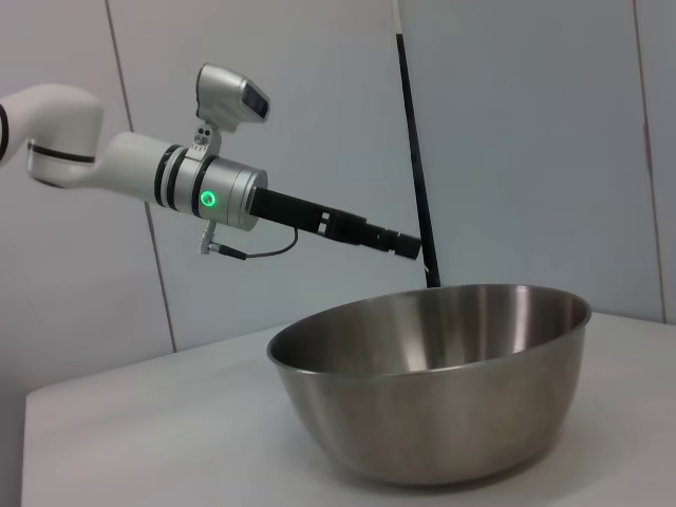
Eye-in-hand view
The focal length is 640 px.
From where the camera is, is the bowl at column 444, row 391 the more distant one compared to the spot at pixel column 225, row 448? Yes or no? no
